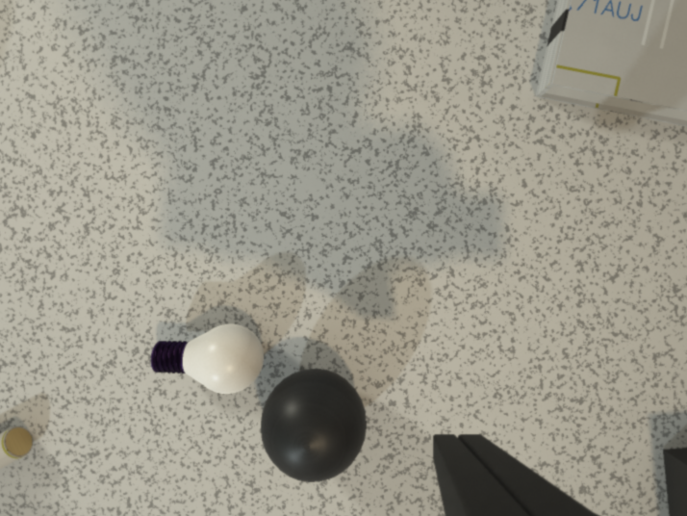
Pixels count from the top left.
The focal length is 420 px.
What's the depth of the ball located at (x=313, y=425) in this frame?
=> roughly 14.9 centimeters
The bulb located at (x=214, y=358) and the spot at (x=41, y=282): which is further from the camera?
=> the spot at (x=41, y=282)
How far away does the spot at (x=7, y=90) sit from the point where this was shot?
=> roughly 19.7 centimeters
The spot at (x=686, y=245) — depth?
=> roughly 18.3 centimeters
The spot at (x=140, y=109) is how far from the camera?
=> roughly 19.4 centimeters
